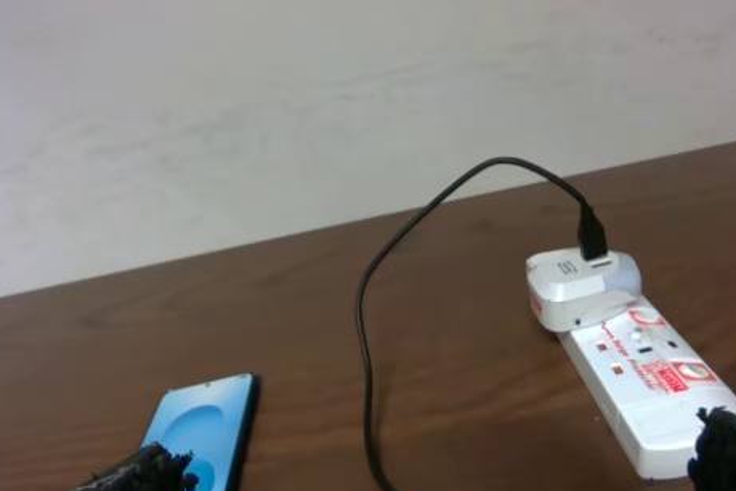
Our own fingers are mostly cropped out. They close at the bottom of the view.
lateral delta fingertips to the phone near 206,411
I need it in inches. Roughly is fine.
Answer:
Laterally, the phone near 206,411 lies away from the gripper tips by 6 in left.
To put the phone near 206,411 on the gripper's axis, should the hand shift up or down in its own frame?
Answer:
To aim directly at the phone near 206,411, the end effector must shift, in its own frame, down.
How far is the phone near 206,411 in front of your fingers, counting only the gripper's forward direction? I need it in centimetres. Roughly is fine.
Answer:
In the gripper's forward direction, the gap from the tips to the phone near 206,411 measures 22 cm.
